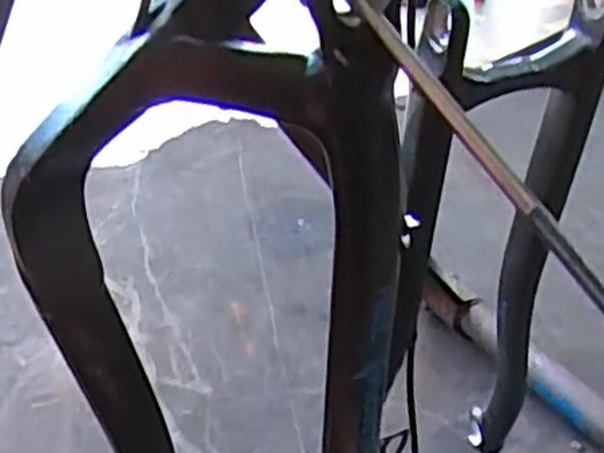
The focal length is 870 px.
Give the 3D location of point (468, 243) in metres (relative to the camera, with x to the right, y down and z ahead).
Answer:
(0.207, 0.022, 1.081)

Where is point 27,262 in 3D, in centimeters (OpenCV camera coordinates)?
(-11.6, 1.5, 37.0)

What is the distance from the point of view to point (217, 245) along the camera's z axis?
1145 mm

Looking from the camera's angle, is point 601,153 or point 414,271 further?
point 601,153

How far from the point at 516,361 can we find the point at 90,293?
38.4cm

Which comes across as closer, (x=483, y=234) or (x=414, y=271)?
(x=414, y=271)

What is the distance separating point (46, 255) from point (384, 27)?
0.17 metres

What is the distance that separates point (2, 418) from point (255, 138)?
534 millimetres

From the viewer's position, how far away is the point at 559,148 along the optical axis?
0.52 metres

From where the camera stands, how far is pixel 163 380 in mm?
959

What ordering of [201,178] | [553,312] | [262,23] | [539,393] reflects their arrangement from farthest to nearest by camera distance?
1. [201,178]
2. [553,312]
3. [539,393]
4. [262,23]

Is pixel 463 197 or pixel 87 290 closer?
pixel 87 290

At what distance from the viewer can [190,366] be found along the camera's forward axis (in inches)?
38.31

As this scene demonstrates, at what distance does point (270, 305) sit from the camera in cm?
103.8

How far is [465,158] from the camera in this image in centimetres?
97.9

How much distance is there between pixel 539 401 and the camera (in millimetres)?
887

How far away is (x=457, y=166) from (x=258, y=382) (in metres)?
0.33

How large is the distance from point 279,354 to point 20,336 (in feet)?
1.06

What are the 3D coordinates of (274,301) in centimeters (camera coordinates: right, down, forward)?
(-3.3, 8.9, 104.4)

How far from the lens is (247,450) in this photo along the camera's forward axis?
0.86 meters

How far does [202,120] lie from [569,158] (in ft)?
2.85

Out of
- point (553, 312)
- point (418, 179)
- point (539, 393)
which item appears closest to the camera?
point (418, 179)

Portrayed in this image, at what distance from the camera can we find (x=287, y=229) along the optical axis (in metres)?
1.14
